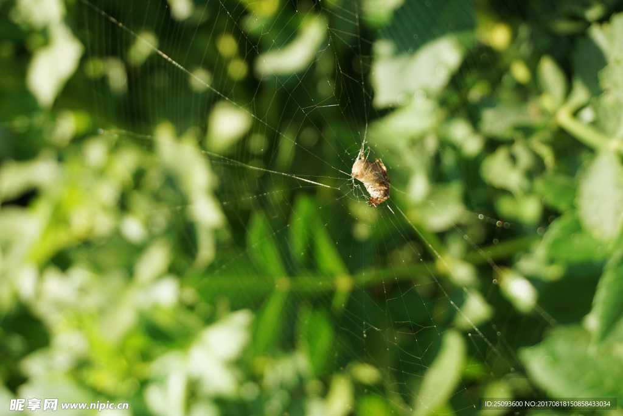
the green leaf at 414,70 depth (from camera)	153 mm
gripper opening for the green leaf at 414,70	22 mm
